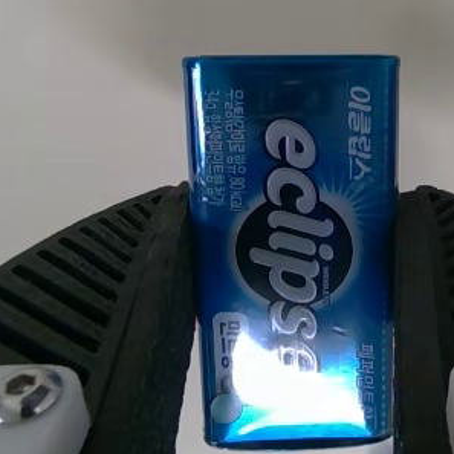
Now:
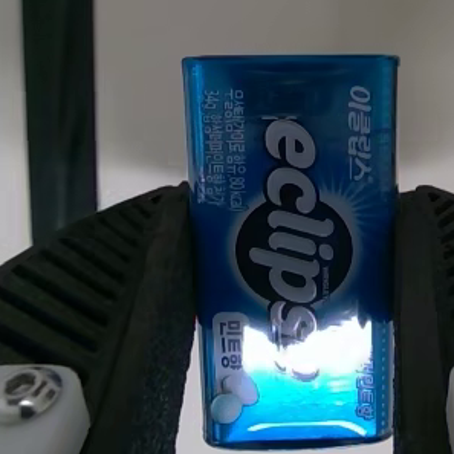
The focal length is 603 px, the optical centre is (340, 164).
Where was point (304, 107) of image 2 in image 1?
moved
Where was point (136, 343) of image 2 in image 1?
on the gripper
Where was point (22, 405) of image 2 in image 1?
on the gripper
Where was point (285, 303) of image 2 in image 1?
moved
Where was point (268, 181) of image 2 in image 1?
moved
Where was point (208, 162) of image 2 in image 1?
moved
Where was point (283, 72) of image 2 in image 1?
on the gripper
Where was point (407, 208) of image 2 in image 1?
on the gripper
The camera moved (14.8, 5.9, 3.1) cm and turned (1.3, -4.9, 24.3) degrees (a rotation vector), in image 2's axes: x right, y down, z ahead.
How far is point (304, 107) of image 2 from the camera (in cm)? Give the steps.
In image 1: it moved, so can't triangulate
Depth by eye ≈ 10.1 cm
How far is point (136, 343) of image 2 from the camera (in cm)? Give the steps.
In image 1: it moves with the camera, so can't triangulate
Depth by eye ≈ 7.6 cm
